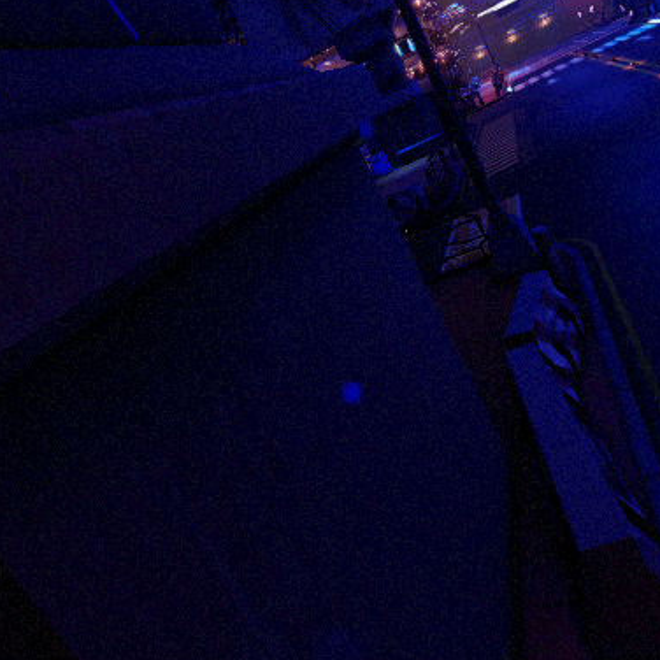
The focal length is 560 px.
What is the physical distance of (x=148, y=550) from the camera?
1719 millimetres

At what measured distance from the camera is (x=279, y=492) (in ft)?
7.57

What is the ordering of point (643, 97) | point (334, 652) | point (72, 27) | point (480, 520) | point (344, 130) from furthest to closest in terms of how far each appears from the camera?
point (643, 97), point (480, 520), point (344, 130), point (72, 27), point (334, 652)

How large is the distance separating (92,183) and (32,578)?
3.12 ft

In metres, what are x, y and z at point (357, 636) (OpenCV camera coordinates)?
(0.12, 1.21, 2.49)

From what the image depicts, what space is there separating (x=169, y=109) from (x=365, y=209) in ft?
8.03

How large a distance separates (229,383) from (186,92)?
141 centimetres

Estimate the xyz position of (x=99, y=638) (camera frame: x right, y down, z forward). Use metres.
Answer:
(-0.55, 0.73, 1.53)

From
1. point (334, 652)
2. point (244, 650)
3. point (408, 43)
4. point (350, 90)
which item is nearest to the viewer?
point (244, 650)

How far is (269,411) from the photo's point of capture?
2393 mm

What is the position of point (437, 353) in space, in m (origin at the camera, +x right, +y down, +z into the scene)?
(0.89, 0.16, 4.62)

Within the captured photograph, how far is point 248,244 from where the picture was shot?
103 inches

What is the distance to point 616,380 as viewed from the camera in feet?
19.0

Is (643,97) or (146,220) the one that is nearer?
(146,220)

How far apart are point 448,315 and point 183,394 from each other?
301 inches

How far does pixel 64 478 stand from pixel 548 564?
3.97 metres

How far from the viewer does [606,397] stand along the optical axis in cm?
565

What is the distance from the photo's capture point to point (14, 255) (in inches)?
49.2

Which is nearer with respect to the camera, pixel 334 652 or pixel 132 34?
pixel 334 652

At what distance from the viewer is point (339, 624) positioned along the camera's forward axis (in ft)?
7.91

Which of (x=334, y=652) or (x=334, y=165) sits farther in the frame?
(x=334, y=165)

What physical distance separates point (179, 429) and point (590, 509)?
2.71 meters

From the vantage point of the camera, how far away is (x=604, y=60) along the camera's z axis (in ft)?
96.5
